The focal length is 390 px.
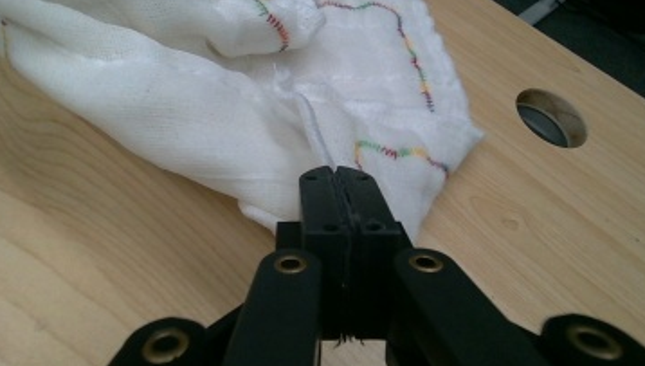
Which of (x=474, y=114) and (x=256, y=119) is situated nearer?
(x=256, y=119)

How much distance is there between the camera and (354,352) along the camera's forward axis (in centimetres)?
15.9

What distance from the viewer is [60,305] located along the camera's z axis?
14.1 cm

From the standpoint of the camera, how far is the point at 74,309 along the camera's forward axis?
14.1 centimetres

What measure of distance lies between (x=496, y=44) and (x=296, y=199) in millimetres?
227

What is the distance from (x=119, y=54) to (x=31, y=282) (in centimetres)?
9.3

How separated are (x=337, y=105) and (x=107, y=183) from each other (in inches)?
4.46

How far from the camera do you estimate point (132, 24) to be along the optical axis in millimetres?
139

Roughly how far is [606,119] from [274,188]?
25.3cm

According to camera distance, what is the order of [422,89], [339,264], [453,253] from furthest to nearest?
[422,89], [453,253], [339,264]

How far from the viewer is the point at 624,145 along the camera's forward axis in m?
0.266

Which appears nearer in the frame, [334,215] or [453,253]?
[334,215]

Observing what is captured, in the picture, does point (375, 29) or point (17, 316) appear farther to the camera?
point (375, 29)

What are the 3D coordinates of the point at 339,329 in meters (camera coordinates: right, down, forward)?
(0.003, 0.029, 0.080)

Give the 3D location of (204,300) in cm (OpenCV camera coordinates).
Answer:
(-4.7, 4.7, 15.5)

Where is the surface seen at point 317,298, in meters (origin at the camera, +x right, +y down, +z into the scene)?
(-0.001, 0.018, 0.062)

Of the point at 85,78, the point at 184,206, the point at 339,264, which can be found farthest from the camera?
the point at 184,206

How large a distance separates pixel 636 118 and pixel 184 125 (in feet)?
1.020

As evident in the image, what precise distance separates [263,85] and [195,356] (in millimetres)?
152

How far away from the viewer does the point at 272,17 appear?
18.2cm

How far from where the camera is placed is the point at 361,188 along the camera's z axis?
0.102m

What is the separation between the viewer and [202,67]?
0.460ft

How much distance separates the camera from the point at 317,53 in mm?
221
